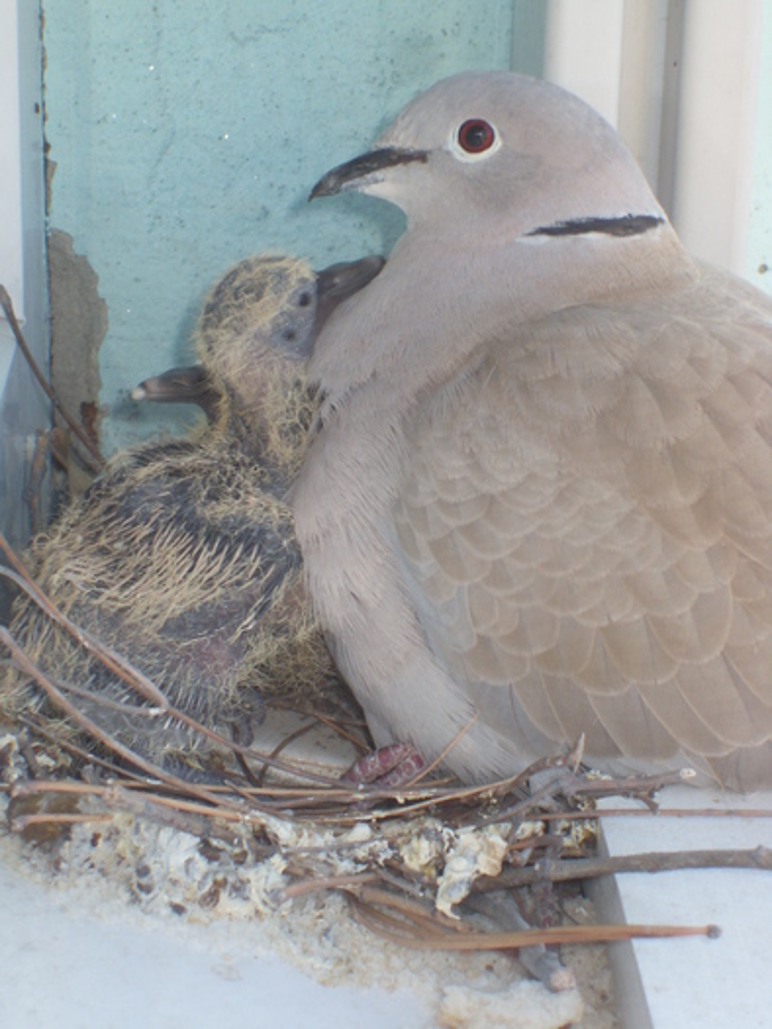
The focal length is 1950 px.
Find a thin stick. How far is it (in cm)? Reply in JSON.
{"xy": [531, 935], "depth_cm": 31.2}
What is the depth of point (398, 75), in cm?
44.0
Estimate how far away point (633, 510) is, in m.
0.332
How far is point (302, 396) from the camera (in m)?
0.388
